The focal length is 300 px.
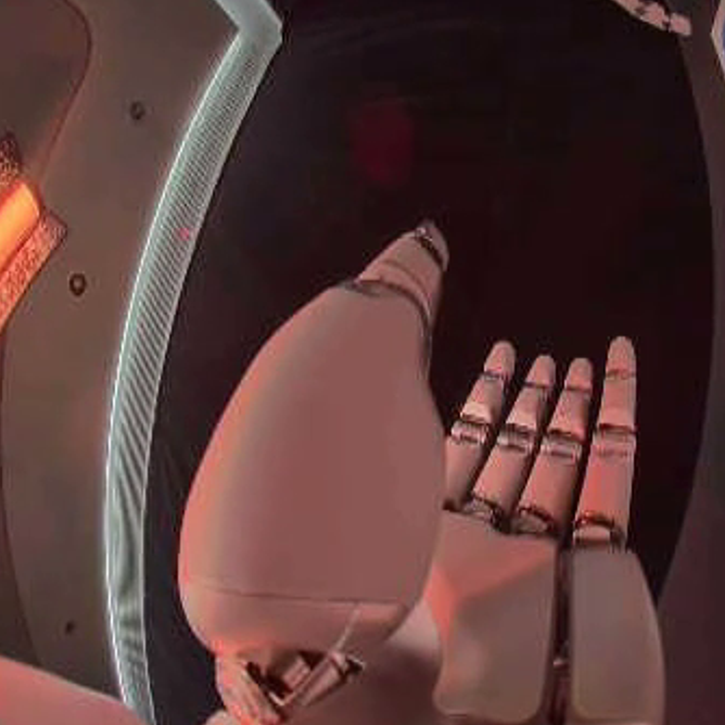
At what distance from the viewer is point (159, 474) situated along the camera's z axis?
1.019m

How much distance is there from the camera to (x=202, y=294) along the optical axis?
1.003 metres

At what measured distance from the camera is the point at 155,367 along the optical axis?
105.6 cm

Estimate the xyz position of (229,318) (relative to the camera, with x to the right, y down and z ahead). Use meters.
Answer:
(-0.423, -0.106, 0.888)

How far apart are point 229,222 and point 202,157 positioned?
0.384 m

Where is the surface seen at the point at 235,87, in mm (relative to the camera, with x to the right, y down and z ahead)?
(-649, -1030, 1119)

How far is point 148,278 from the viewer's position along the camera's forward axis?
102.6cm

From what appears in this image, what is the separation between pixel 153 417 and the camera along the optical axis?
105.9cm

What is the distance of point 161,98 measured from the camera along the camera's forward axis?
0.956m

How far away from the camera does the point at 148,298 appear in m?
1.032

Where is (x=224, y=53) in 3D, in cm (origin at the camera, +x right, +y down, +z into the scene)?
(-74.2, -120.6, 108.1)

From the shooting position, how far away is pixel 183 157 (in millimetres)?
1050

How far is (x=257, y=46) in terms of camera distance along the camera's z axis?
113.5cm
